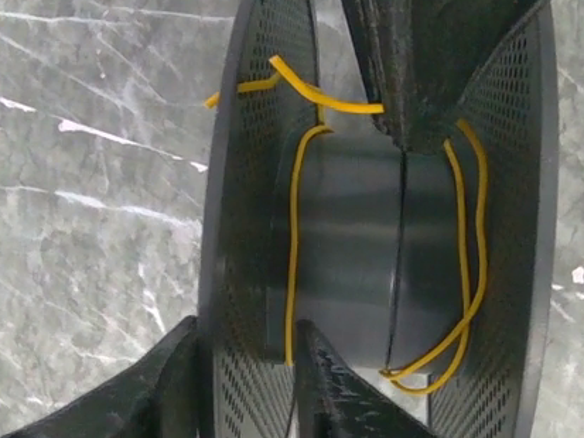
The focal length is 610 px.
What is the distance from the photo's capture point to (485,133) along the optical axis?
17.4cm

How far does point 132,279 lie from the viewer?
0.349 meters

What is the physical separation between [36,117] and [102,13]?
7.1 cm

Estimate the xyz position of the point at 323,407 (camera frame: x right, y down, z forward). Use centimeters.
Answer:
(0.5, 2.8, 8.8)

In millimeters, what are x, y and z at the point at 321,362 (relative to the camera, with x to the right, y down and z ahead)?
(5, 26, 108)

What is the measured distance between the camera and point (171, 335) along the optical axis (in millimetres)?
124

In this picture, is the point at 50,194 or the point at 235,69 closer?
the point at 235,69

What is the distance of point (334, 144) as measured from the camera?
7.63 inches

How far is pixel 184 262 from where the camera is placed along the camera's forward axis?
0.341m

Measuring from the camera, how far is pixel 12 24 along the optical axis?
35.2cm

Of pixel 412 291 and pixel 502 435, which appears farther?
pixel 412 291

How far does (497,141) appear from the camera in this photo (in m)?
0.166

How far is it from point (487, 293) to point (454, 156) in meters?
0.043

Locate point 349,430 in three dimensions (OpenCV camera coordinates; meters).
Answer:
(0.008, 0.027, 0.078)

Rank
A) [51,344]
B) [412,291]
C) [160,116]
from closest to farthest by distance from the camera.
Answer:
[412,291] < [160,116] < [51,344]

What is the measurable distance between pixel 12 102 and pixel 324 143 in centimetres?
24.1

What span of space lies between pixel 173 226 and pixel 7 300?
121mm

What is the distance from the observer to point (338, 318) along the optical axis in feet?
0.616

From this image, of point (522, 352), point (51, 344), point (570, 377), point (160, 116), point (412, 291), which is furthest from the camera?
point (51, 344)

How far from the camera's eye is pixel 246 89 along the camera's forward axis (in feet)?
0.513

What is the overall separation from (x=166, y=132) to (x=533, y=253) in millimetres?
242

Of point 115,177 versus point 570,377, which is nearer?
point 570,377
